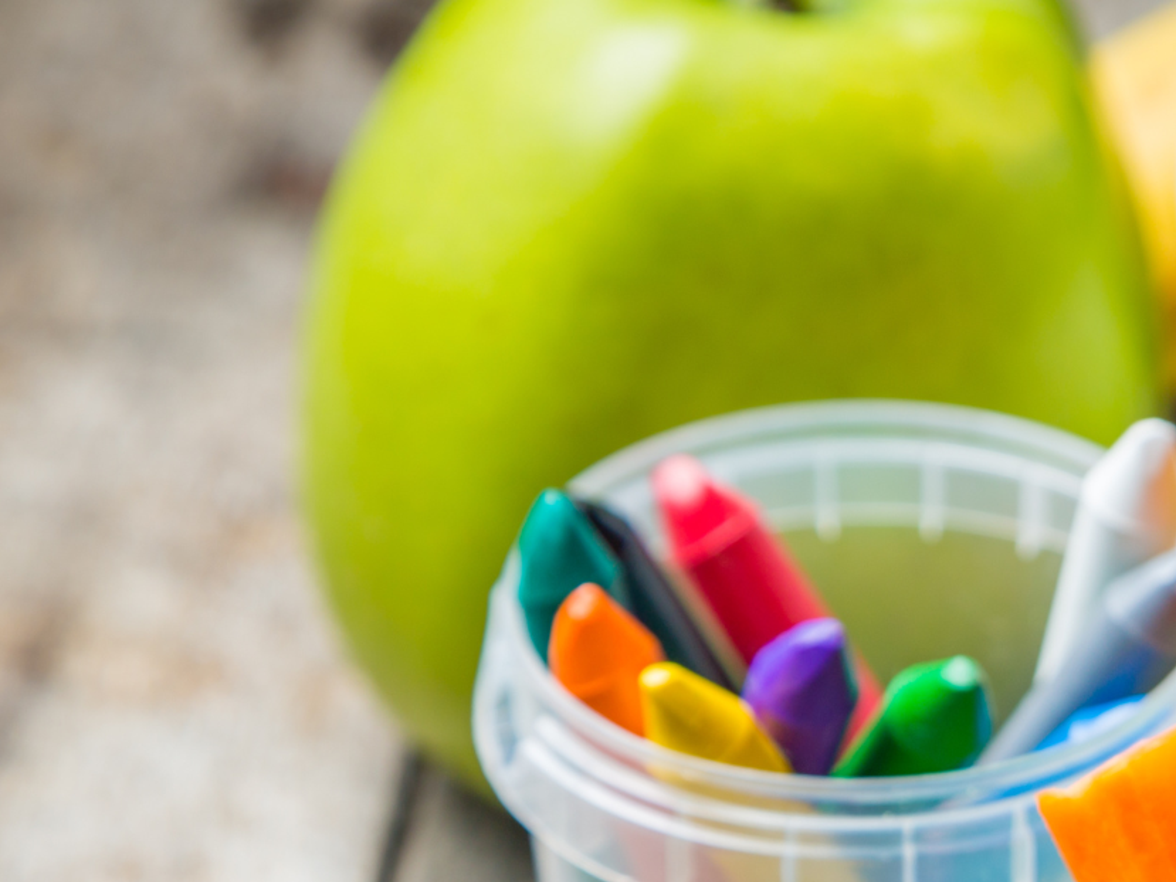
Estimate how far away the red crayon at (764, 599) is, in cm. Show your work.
Endpoints: (662, 460), (858, 735)
Real span ≈ 2.9 cm
Apparent span = √((858 − 662)² + (735 − 460)²) = 338 px
Focal length ≈ 8330 px
Depth = focal length × real span ÷ apparent span = 8330 × 2.9 ÷ 338 = 71.5 cm
